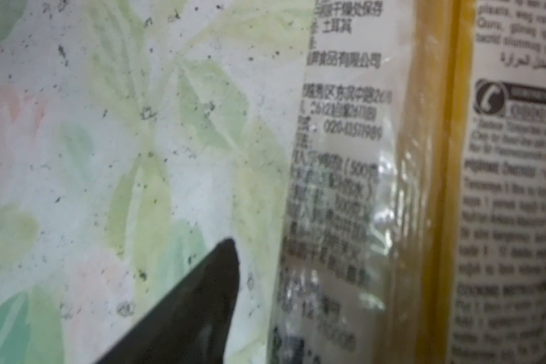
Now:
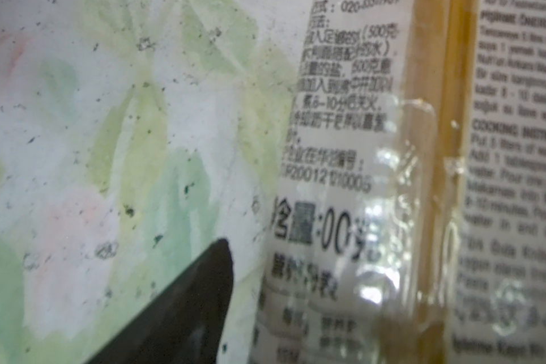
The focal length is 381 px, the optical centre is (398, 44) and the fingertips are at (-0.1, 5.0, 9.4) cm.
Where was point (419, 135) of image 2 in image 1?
[401, 306]
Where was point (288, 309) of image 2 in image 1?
out of view
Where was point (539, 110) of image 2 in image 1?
[517, 266]
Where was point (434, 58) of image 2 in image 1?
[417, 221]
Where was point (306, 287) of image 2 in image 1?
out of view
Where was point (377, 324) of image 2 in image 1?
out of view
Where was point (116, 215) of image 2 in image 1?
[132, 277]
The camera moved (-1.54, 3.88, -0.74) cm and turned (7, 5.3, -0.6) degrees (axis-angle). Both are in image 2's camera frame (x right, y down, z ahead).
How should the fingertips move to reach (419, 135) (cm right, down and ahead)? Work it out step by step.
Match in image 1: (401, 306)
Lens distortion: small
Corrected for the turn = (401, 306) rotated by (-7, -5.3, 0.6) degrees = (361, 382)
Shift in y = 382 − 135 = 247 px
Pixels from centre = 382 − 44 = 338 px
Depth = (focal length × move down − pixels from centre × move ahead) / shift = (381 × 3.88 − 338 × (-0.74)) / 247 = (1478.28 − (-250.12)) / 247 = 1728.4 / 247 = 7.0 cm
Right of the camera = (x − centre x) × depth / focal length = (419 − 398) × 7.0 / 381 = 0.4 cm
Down from the camera = (y − centre y) × depth / focal length = (135 − 44) × 7.0 / 381 = 1.7 cm
From the fingertips = (right, down, depth) − fingertips = (0.4, 1.7, 7.0) − (-0.1, 5.0, 9.4) = (0.5, -3.3, -2.4) cm
Between the fingers? no
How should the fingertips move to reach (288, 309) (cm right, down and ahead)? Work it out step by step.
Match in image 1: out of view, so can't triangulate
Depth ≈ 7.9 cm
Right of the camera ≈ -2.3 cm
Down from the camera ≈ 5.1 cm
From the fingertips = (right, down, depth) − fingertips = (-2.3, 5.1, 7.9) − (-0.1, 5.0, 9.4) = (-2.2, 0.1, -1.5) cm
Between the fingers? maybe
